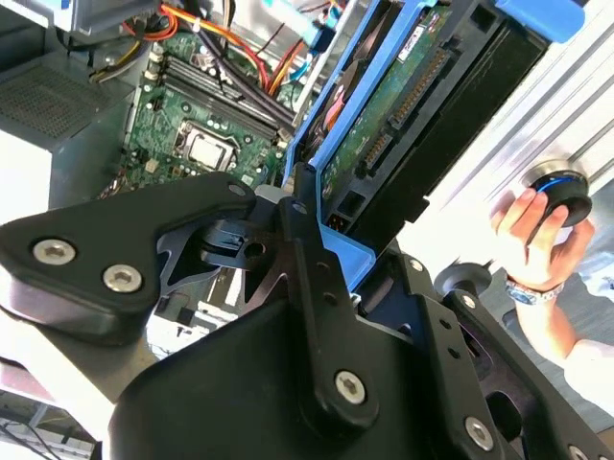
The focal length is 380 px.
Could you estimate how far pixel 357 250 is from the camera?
0.407 feet

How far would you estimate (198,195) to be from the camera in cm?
9.9

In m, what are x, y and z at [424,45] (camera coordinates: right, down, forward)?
(0.033, -0.052, 0.107)

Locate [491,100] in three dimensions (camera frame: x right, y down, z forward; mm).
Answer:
(51, -35, 104)

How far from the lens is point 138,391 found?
56mm

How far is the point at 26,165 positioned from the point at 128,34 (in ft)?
0.51

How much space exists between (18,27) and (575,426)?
1.572 ft

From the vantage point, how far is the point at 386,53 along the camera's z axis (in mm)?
124

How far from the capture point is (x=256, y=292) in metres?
0.11

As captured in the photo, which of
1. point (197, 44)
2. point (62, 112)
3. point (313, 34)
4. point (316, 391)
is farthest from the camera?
point (197, 44)

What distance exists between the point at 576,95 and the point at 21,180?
1.738ft

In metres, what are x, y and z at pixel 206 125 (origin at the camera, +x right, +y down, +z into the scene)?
(-0.112, -0.116, 0.427)

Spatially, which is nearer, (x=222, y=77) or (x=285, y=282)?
(x=285, y=282)

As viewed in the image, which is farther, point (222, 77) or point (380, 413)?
point (222, 77)

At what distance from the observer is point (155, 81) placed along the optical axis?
387 millimetres

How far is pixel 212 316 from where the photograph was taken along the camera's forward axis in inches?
18.20

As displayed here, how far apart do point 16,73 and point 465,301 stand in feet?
1.38

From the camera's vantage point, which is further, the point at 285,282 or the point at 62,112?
the point at 62,112

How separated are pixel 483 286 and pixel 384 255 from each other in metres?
0.48

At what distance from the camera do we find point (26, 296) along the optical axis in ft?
0.20

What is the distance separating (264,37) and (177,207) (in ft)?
1.12

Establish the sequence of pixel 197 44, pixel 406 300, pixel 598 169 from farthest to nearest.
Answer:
pixel 598 169 > pixel 197 44 > pixel 406 300

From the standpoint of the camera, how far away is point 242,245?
110 millimetres
